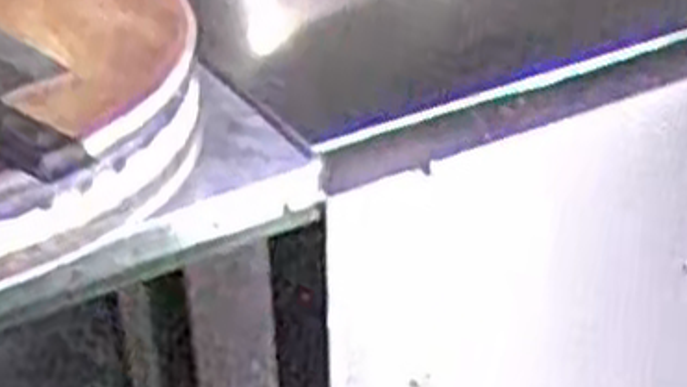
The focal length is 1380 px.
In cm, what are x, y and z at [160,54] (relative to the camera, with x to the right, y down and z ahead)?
(-13.3, -10.1, 102.2)

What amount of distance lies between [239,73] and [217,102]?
0.036m

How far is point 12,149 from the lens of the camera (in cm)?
88.5

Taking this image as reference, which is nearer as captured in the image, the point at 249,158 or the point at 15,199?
the point at 15,199

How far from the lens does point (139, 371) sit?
1.087m

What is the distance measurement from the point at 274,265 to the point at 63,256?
0.178 m

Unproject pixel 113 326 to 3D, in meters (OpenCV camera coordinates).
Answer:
(-0.176, 0.103, 1.079)

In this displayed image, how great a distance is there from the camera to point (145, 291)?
1.053 metres

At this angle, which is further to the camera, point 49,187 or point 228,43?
point 228,43

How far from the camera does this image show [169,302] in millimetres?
1049

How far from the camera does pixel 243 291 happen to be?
1008 millimetres

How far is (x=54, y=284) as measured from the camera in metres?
1.082

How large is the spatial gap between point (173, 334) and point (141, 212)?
0.341ft

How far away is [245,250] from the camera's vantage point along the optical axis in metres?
1.006

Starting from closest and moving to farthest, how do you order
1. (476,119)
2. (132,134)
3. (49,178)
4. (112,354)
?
(49,178) → (132,134) → (112,354) → (476,119)

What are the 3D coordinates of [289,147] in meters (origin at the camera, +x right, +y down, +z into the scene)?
(-0.041, -0.036, 1.077)

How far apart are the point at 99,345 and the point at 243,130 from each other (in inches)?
7.99

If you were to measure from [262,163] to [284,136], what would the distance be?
0.124ft

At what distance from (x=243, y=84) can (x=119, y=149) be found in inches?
6.92

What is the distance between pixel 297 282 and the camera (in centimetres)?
99.5

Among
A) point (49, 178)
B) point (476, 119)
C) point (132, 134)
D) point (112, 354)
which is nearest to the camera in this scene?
point (49, 178)

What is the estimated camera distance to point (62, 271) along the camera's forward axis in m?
1.075
